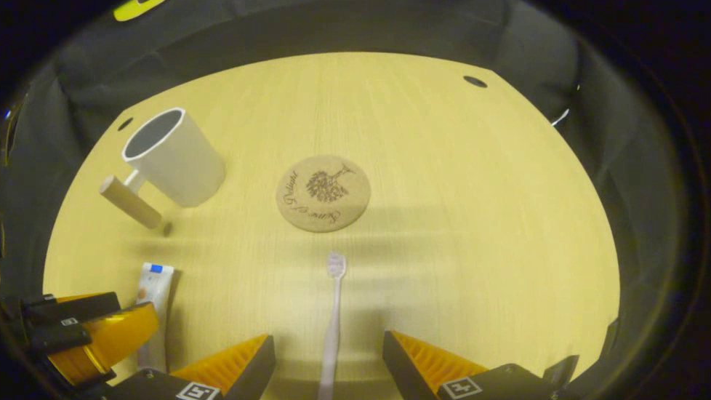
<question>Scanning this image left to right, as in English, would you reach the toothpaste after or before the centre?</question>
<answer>before</answer>
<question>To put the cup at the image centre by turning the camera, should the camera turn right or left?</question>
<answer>left</answer>
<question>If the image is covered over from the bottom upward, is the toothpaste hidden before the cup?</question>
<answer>yes</answer>
